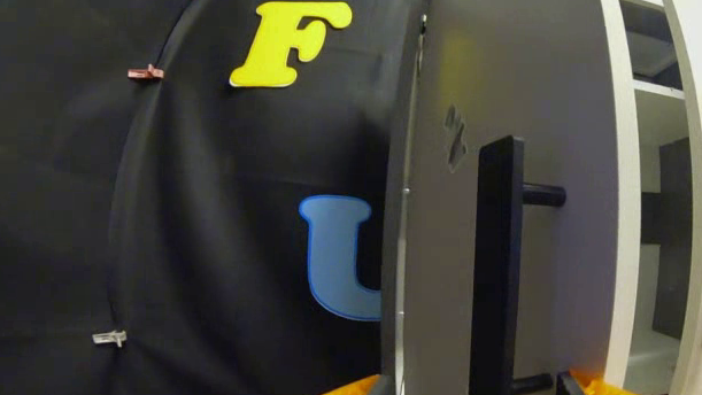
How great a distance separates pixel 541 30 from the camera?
174 millimetres

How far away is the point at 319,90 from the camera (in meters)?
0.876

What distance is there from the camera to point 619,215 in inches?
4.44

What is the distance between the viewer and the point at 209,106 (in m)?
0.860

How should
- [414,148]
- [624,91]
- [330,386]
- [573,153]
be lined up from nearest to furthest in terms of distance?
[624,91] → [573,153] → [414,148] → [330,386]

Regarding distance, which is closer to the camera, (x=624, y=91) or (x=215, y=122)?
(x=624, y=91)

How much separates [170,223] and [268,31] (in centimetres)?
59.2

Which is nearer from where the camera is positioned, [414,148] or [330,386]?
[414,148]

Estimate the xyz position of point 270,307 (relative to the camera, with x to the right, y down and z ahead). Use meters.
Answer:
(-0.204, 0.284, 0.828)

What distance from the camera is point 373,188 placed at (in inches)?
33.67

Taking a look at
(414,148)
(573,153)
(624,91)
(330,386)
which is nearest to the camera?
(624,91)

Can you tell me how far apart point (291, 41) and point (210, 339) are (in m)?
0.855

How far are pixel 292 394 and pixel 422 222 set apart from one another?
2.464ft

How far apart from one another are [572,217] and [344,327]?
0.774m

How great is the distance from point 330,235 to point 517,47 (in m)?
0.696

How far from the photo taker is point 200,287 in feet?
2.706

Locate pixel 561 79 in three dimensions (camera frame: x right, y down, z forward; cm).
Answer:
(10.1, -7.0, 15.4)

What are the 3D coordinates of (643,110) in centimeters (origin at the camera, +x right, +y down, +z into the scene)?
(42.8, -16.0, 41.0)

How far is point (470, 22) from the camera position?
275 mm

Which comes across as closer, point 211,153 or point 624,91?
point 624,91

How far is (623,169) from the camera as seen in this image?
11.5 cm

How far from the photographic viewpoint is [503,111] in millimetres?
209

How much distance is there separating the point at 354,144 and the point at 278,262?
356 mm
